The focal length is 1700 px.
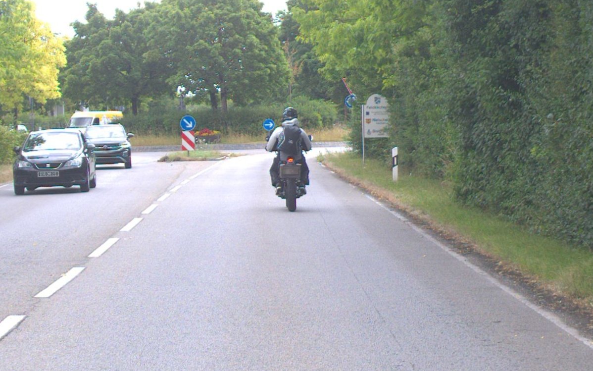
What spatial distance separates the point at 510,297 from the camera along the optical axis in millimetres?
15062

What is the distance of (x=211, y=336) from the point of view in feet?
39.5

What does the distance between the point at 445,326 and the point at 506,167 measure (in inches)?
515

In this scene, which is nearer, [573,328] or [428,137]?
[573,328]

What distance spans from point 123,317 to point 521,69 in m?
11.0

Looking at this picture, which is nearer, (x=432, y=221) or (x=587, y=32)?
(x=587, y=32)

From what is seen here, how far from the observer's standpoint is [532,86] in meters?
23.3

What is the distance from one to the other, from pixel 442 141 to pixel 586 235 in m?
23.2

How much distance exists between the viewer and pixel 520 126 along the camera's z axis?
23480mm

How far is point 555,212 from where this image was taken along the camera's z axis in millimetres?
21901

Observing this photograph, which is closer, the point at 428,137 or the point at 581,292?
the point at 581,292

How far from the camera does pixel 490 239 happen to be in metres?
21.3

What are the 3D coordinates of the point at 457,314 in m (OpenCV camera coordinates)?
(1.30, 1.03, 13.69)

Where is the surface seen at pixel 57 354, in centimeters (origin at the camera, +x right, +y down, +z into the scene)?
(-154, 108, 1093)

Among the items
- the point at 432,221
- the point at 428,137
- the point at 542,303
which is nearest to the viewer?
the point at 542,303

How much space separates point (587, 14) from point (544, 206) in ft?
16.4

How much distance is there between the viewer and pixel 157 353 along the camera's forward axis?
11173 mm

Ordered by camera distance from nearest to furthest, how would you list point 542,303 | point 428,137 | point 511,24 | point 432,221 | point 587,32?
point 542,303 → point 587,32 → point 511,24 → point 432,221 → point 428,137

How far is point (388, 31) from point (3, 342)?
3037 centimetres

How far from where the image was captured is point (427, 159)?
47.9m

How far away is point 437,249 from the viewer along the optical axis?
20657 mm

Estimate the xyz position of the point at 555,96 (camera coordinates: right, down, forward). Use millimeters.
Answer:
(3195, -1085, 20925)

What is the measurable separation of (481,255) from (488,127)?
6.56 meters
